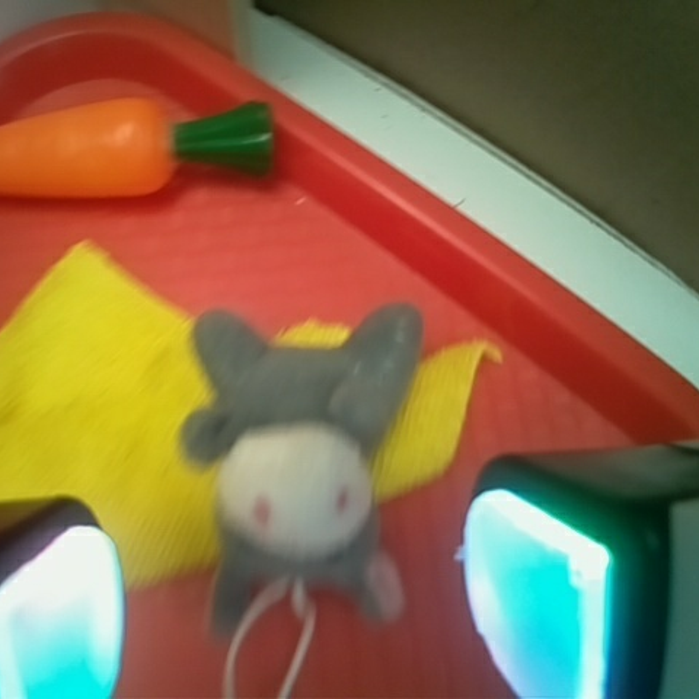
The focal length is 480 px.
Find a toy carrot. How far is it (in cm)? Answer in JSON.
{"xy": [114, 146], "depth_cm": 13.9}
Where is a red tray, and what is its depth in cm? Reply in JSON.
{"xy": [331, 239], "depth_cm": 15.6}
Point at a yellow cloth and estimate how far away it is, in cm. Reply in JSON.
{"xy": [73, 407], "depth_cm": 13.4}
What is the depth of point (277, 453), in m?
0.094
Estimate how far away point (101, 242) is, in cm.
15.5
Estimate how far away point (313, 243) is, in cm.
15.5
